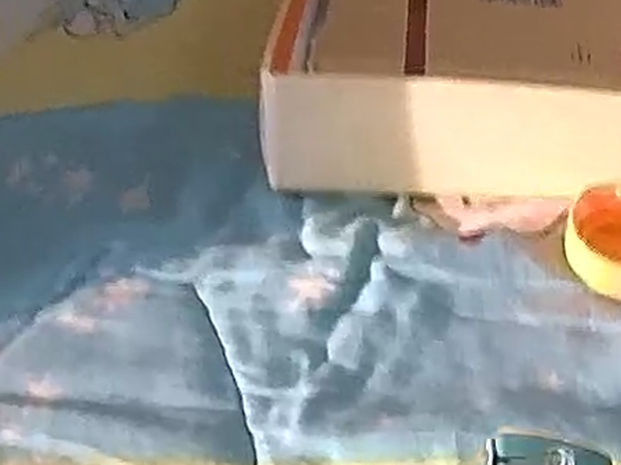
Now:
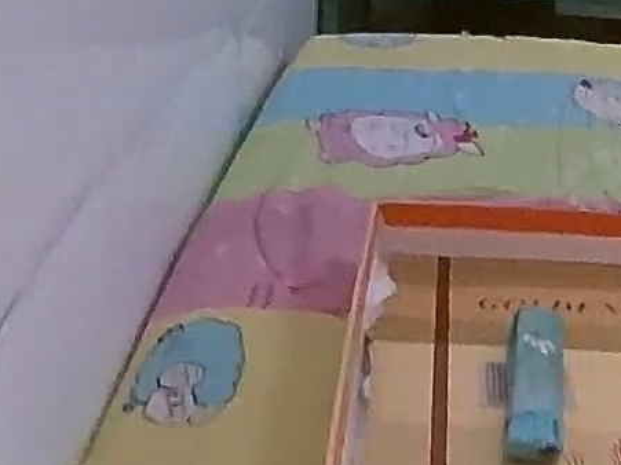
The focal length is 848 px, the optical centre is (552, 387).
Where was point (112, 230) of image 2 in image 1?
out of view
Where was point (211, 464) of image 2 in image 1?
[139, 65]
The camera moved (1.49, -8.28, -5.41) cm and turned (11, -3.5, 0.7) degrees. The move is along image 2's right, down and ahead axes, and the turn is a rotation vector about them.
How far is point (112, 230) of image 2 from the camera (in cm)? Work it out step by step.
Match in image 1: out of view, so can't triangulate
Estimated depth ≈ 33.9 cm
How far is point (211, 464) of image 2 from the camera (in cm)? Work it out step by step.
Match in image 1: (139, 65)
Lens distortion: too large to triangulate
Estimated depth ≈ 30.6 cm
